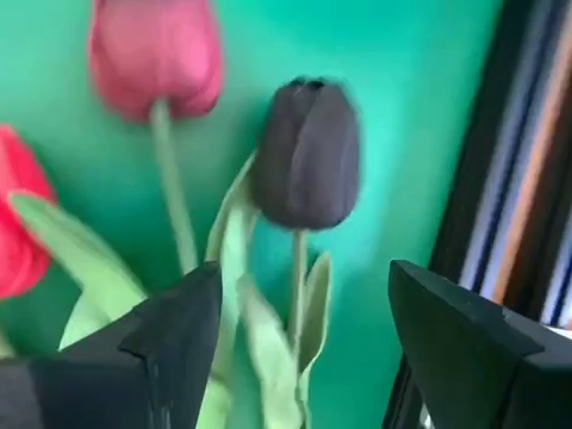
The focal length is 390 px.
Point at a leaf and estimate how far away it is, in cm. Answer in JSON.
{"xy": [89, 261], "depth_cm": 10.5}
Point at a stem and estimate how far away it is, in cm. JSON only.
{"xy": [159, 114], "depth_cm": 11.3}
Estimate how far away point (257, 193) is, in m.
0.122
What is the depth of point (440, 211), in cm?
17.6
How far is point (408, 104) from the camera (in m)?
0.164
